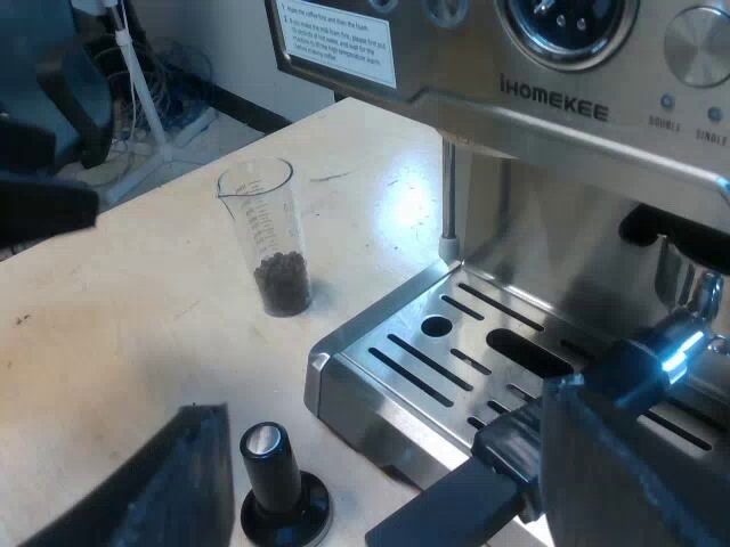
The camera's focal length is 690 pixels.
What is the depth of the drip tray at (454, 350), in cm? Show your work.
Physical span ≈ 14.3 cm
Edges: (345, 438), (527, 295)
Apparent span = sqrt((527 - 345)^2 + (438 - 295)^2) = 231 px
Depth = focal length * physical span / apparent span = 690 * 14.3 / 231 = 42.7 cm
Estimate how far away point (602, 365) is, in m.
0.245
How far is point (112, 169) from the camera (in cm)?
226.6
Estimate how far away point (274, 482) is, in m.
0.359
